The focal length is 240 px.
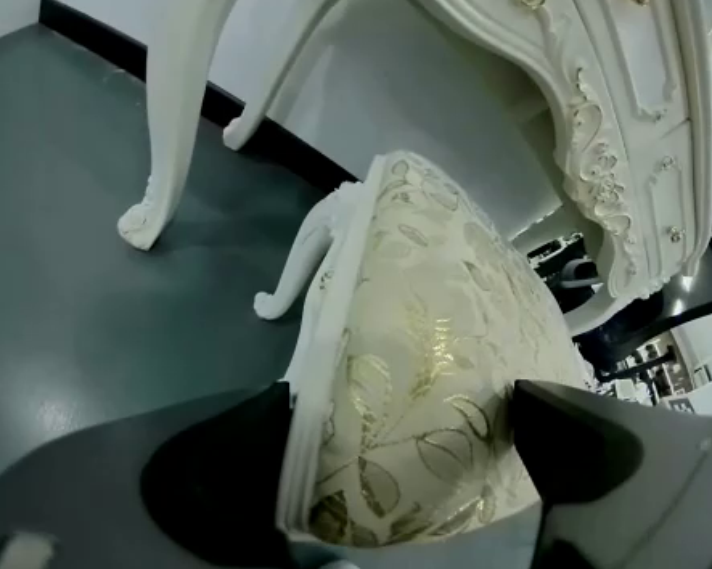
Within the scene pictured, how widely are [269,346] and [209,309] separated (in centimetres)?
13.4

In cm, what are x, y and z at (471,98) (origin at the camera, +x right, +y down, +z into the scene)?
(26.6, -46.0, 45.5)

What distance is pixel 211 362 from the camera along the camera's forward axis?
408 mm

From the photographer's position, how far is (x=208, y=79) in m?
0.51

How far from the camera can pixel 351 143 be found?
0.63m

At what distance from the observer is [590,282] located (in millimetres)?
691

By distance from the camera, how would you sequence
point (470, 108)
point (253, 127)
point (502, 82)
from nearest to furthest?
point (502, 82)
point (470, 108)
point (253, 127)

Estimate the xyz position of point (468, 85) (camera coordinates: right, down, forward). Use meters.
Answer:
(0.249, -0.478, 0.431)

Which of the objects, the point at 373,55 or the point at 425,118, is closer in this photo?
the point at 373,55

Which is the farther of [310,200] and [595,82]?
[310,200]

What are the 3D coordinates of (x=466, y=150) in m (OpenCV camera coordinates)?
(0.299, -0.380, 0.572)

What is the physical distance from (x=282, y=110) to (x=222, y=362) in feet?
2.06

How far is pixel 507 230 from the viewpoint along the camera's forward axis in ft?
2.55

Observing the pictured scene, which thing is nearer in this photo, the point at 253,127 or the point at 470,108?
the point at 470,108

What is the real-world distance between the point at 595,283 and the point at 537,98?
77.6 cm

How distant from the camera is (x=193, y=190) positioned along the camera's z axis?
0.51 m

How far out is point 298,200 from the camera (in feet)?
2.28

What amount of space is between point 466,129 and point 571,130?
444 millimetres

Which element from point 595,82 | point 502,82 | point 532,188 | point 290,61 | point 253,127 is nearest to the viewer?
point 595,82

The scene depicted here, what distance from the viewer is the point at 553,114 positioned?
16.8 centimetres

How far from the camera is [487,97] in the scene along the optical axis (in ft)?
1.44

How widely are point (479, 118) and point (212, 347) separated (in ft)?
2.59

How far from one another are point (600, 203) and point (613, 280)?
0.744ft
